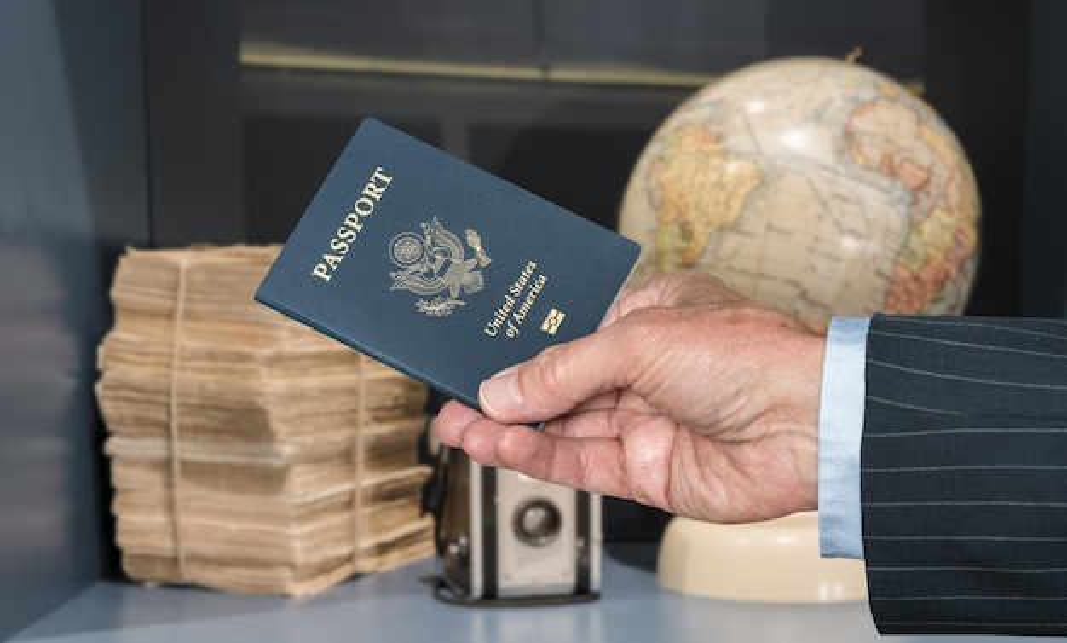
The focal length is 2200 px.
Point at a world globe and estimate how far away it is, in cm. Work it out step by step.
Position in the image: (803, 248)
Edge pixels: (752, 596), (824, 58)
Size in the image = sqrt((824 - 752)^2 + (596 - 58)^2) = 543 px
Physical size ≈ 32.8 cm
Distance from the camera = focal length * physical size / size in the image = 2200 * 32.8 / 543 = 132.9 cm
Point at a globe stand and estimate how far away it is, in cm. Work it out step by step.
Position in the image: (755, 561)
Edge pixels: (660, 551), (865, 573)
Size in the image = sqrt((865 - 660)^2 + (573 - 551)^2) = 206 px
Physical size ≈ 12.6 cm
Distance from the camera = focal length * physical size / size in the image = 2200 * 12.6 / 206 = 134.6 cm
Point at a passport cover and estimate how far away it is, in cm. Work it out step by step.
Position in the image: (440, 263)
Edge pixels: (290, 239), (617, 294)
Size in the image = sqrt((617 - 290)^2 + (294 - 239)^2) = 332 px
Physical size ≈ 15.2 cm
Distance from the camera = focal length * physical size / size in the image = 2200 * 15.2 / 332 = 100.7 cm
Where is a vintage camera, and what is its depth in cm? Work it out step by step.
Position in the image: (515, 536)
Edge pixels: (440, 507), (599, 570)
Size in the image = sqrt((599 - 440)^2 + (570 - 507)^2) = 171 px
Physical size ≈ 10.5 cm
Distance from the camera = focal length * physical size / size in the image = 2200 * 10.5 / 171 = 135.1 cm
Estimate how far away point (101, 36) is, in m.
1.44
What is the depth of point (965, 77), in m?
1.62
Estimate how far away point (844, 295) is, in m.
1.32
